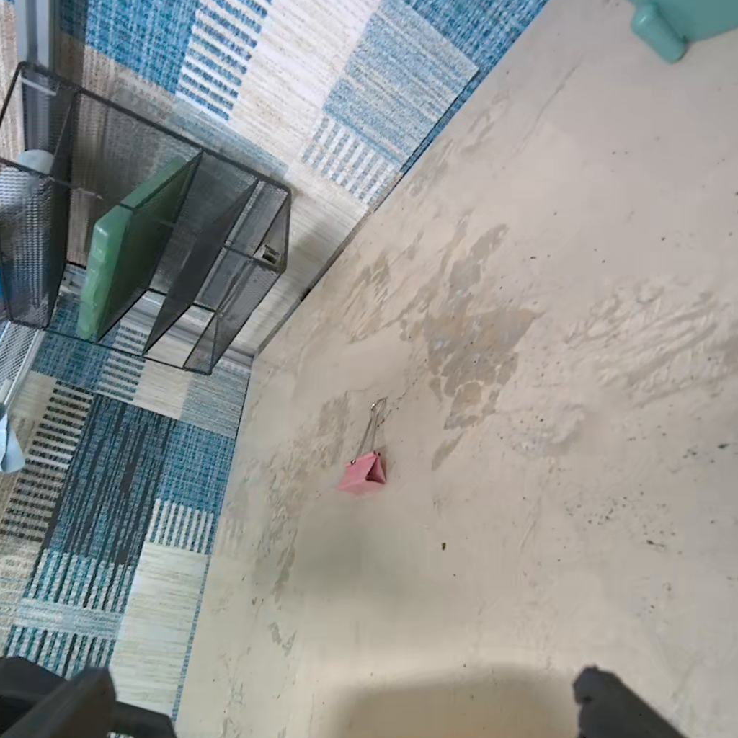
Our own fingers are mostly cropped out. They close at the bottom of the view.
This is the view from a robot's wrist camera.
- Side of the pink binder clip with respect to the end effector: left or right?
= right
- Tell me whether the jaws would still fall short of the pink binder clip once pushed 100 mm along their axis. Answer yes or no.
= Yes.
